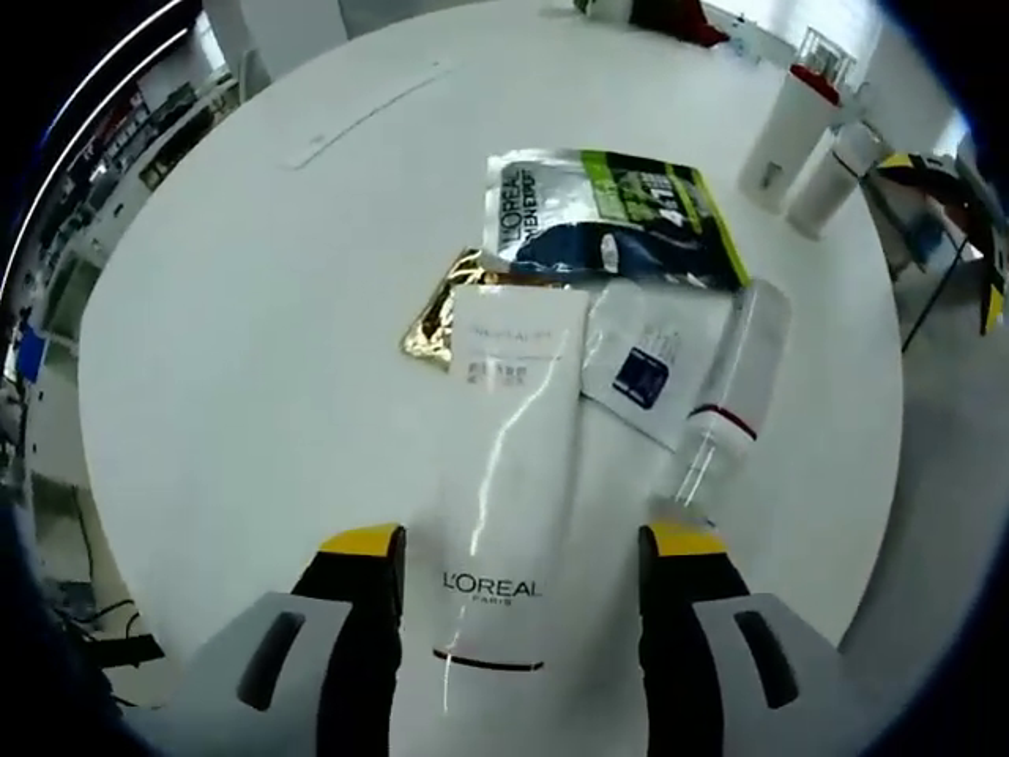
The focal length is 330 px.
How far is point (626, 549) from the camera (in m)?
0.123
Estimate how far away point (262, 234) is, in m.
0.188
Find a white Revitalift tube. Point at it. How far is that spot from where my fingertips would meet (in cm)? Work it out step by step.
Where the fingertips would meet: pixel (504, 506), depth ≈ 12.4 cm
White Revitalift tube: pixel (516, 335), depth ≈ 15.1 cm
Ahead = object depth − fingertip depth = 15.1 − 12.4 = 2.7 cm
Right of the fingertips ≈ 0.5 cm
Down from the fingertips ≈ -7.0 cm
Total distance = √(ahead² + right² + down²) = √(2.7² + 0.5² + (-7.0)²) = 7.5 cm
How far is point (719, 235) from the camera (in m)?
0.172
